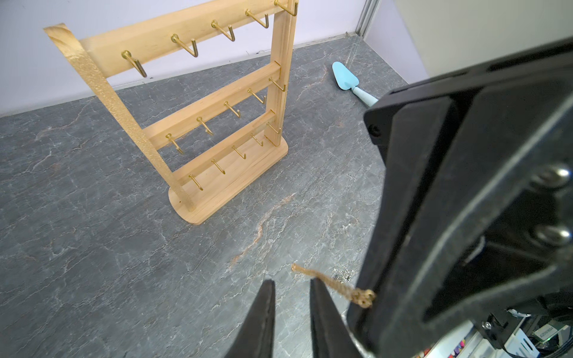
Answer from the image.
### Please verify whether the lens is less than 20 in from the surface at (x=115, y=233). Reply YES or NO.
YES

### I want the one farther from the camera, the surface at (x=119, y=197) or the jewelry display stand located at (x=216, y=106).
surface at (x=119, y=197)

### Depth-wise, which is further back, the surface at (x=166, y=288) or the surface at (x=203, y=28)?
surface at (x=166, y=288)

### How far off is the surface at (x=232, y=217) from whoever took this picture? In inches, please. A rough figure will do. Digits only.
15

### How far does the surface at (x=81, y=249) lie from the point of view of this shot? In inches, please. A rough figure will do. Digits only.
13

